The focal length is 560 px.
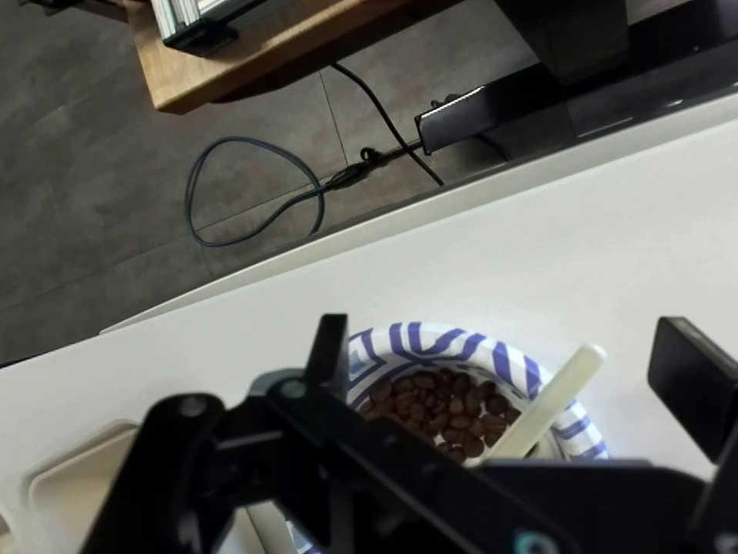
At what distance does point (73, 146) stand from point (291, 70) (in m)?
1.458

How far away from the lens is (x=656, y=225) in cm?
21.3

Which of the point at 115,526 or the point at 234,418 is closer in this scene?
the point at 115,526

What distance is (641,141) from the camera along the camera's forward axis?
221 millimetres

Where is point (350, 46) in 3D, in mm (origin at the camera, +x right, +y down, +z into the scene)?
(-15, -185, 455)

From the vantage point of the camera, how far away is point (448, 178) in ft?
3.791

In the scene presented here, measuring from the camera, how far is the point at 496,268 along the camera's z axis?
24.2 centimetres

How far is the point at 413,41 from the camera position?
1156 millimetres

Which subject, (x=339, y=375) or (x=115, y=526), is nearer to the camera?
(x=115, y=526)

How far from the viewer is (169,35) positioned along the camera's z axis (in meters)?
0.398

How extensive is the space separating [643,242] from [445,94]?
98.8cm

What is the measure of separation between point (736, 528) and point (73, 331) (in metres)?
1.974

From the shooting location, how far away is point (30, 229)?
1.826m

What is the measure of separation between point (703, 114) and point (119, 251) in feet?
5.461

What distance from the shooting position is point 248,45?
0.417m

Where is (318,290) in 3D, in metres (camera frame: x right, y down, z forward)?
(-0.025, 0.007, 0.285)

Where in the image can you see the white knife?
(546, 405)

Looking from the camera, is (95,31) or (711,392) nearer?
(711,392)
